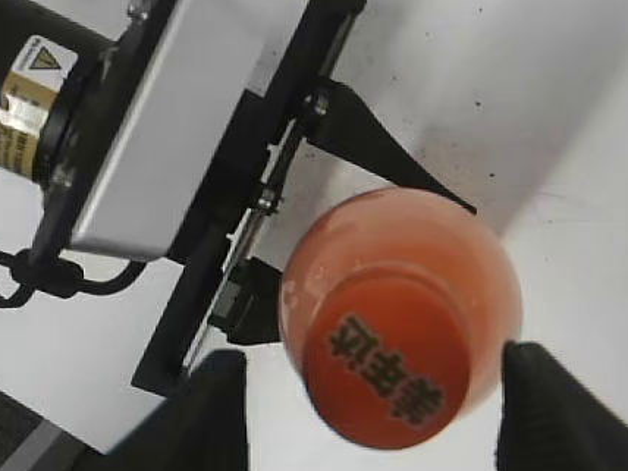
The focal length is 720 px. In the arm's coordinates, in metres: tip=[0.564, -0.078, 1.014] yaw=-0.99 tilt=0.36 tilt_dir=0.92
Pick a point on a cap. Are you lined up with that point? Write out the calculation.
Cap: at (388, 363)
Where the gripper would land: (376, 397)
Gap right in the image: about 0.002 m
Gap up in the image: about 0.006 m
Image right, in the arm's axes = (cos(yaw), sin(yaw)) = (cos(-0.99), sin(-0.99)) = (0.549, -0.836)
Image up, in the arm's axes = (-sin(yaw), cos(yaw)) = (0.836, 0.549)
Move = gap right * image right + gap up * image up = 0.002 * (0.549, -0.836) + 0.006 * (0.836, 0.549) = (0.006, 0.002) m
Target = tip + move = (0.564, -0.078) + (0.006, 0.002) = (0.570, -0.076) m
Distance to move = sqrt(0.006^2 + 0.002^2) = 0.006 m
Lined up (within 0.02 m)? 0.006 < 0.02, so yes
